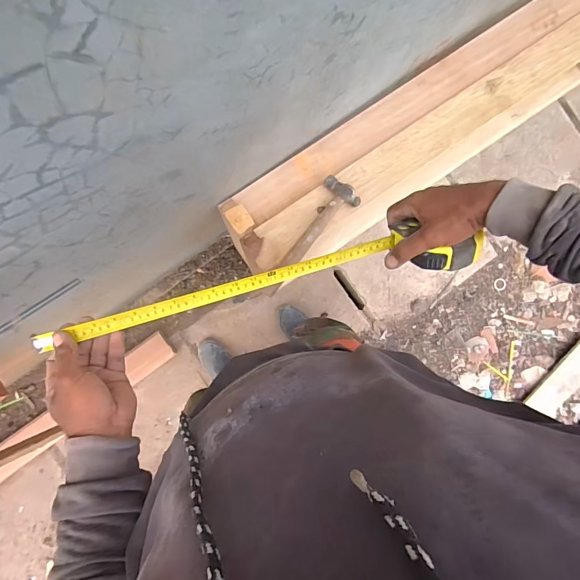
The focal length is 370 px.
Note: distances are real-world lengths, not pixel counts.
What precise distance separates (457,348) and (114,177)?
4.542 feet

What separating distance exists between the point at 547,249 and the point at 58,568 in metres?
0.571

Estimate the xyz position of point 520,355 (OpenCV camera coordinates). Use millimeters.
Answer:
(963, 275, 1525)

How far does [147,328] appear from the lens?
4.431 ft

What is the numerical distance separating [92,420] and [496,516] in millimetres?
393

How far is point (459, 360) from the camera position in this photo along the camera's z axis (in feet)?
4.798

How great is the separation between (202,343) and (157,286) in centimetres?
28.0

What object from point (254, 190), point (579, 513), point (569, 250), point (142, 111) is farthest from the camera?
point (254, 190)

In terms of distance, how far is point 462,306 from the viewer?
1.497m

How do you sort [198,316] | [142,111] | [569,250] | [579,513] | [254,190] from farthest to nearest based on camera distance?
[198,316] → [254,190] → [142,111] → [569,250] → [579,513]

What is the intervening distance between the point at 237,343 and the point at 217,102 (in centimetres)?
102.7

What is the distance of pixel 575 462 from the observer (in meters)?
0.183

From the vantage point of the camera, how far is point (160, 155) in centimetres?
50.8

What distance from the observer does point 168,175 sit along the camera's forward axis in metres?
0.579

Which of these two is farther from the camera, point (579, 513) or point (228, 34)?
point (228, 34)

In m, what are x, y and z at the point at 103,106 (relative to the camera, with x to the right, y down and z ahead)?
(-0.179, -0.176, 0.351)

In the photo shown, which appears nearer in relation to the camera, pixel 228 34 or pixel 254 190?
pixel 228 34

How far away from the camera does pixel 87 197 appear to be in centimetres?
48.4

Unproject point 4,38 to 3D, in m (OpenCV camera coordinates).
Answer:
(-0.185, -0.163, 0.237)

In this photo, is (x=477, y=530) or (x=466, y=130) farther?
(x=466, y=130)

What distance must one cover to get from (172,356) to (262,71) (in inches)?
42.76

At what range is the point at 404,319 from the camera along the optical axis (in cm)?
145.4

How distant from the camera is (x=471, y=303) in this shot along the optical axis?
150.2 cm
